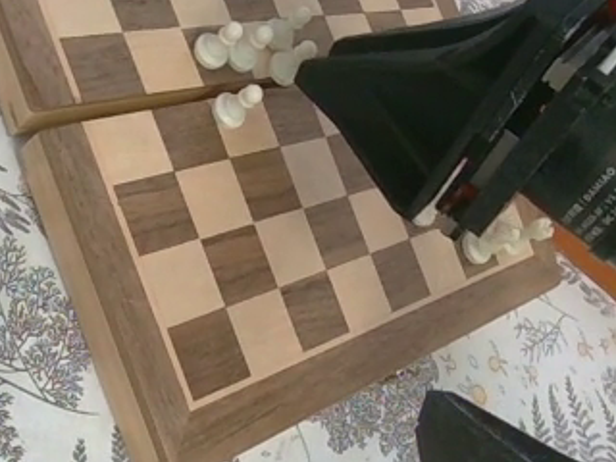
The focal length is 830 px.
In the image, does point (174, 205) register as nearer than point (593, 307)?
Yes

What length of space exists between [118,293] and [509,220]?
25.2 cm

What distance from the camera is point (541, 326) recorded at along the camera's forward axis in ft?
1.693

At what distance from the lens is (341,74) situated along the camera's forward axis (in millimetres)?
337

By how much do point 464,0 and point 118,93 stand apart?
306 millimetres

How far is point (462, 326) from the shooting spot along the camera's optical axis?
16.95 inches

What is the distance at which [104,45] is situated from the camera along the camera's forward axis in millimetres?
337

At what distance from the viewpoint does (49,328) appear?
0.311 meters

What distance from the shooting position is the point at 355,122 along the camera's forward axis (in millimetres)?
343

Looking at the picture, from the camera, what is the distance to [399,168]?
338 mm

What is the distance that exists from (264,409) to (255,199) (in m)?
0.092

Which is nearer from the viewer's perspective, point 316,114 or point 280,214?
point 280,214

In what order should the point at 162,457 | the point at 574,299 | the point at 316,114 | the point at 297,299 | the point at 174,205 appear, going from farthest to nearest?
the point at 574,299 → the point at 316,114 → the point at 297,299 → the point at 174,205 → the point at 162,457

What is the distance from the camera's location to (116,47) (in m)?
0.341

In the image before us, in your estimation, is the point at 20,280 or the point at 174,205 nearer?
the point at 20,280

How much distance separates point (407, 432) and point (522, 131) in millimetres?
183

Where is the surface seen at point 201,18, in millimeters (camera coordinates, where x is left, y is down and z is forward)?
(49, -95, 377)

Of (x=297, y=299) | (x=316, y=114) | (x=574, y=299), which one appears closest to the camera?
(x=297, y=299)

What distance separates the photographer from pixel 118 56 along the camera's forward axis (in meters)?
0.340

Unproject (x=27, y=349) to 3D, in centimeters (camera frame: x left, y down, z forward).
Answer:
(10.7, 4.5, 30.2)

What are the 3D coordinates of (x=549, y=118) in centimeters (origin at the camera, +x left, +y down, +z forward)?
(-7.4, -3.4, 27.5)

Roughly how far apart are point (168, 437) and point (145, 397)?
0.018 m

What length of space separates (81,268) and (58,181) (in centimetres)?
3.4
